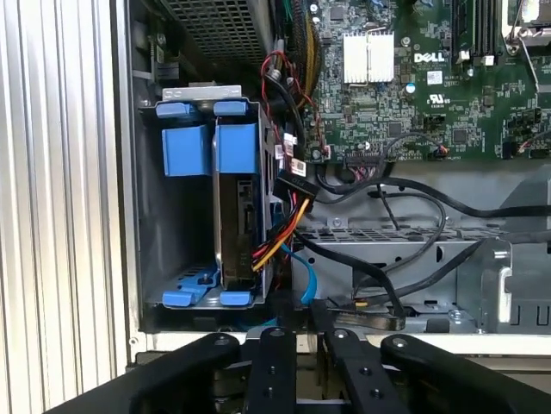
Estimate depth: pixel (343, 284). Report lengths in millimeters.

Approx. 242 millimeters

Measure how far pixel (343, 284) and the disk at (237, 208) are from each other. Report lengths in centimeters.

Approx. 10.1 centimeters

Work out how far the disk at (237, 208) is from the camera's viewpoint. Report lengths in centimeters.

Approx. 19.3 centimeters

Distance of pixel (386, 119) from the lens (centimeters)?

Approx. 31.0 centimeters

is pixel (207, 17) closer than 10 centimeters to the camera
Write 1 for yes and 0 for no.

0

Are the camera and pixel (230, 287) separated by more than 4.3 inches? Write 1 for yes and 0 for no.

1

